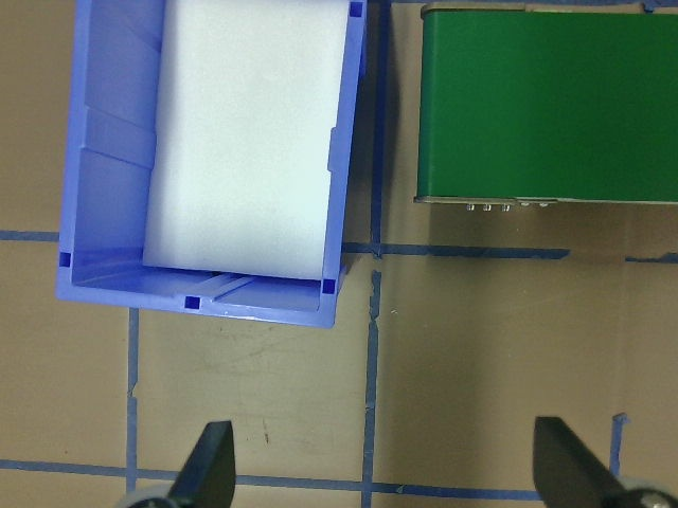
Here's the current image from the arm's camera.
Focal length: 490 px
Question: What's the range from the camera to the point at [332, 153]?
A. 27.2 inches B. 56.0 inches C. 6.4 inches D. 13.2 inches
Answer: D

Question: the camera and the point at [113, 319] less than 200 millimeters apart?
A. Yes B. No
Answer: B

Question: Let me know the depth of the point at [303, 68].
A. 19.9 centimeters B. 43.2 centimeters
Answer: B

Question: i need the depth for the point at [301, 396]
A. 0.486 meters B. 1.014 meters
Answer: A

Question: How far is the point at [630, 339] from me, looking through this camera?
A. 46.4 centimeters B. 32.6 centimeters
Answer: A

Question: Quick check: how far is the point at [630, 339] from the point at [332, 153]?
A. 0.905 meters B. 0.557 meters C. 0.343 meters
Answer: C

